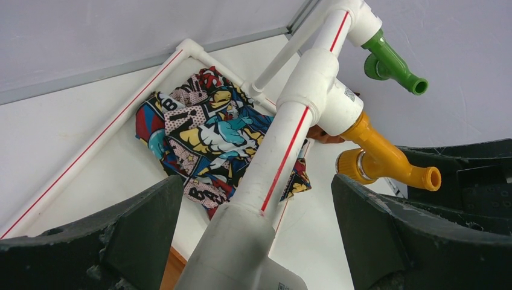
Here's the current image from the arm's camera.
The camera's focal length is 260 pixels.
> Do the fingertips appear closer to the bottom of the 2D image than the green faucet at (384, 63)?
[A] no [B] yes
B
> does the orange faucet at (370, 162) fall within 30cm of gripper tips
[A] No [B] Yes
B
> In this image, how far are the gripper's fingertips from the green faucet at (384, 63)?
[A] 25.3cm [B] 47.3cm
A
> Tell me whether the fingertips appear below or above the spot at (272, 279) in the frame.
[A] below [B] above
B
